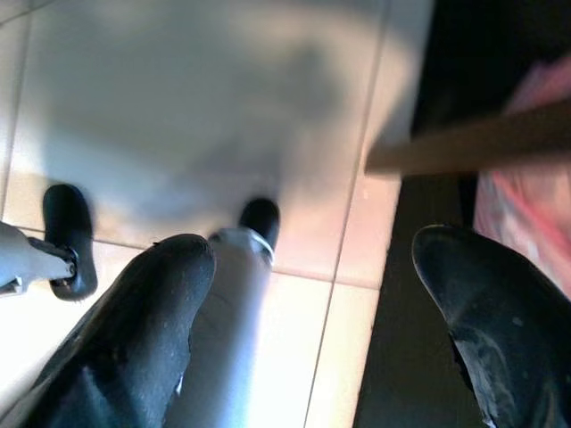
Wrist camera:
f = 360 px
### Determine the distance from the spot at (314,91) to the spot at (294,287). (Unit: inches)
13.0 inches

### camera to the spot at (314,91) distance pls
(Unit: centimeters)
60.0 centimeters

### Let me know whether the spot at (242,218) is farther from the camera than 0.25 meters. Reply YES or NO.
YES

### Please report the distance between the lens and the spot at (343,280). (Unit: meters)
0.603 meters

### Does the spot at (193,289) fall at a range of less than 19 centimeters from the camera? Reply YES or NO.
YES

